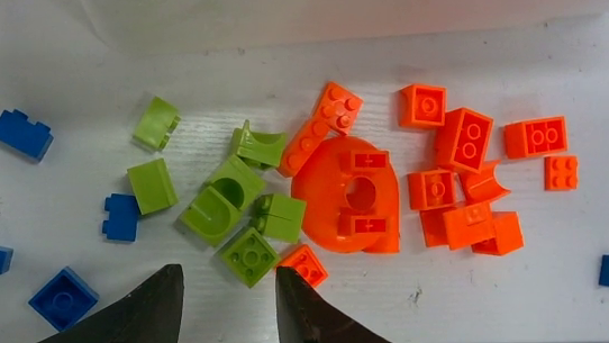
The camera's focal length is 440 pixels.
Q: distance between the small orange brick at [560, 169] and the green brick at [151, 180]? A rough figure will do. roughly 19 cm
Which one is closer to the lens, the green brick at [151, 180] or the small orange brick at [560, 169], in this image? The nearer one is the green brick.
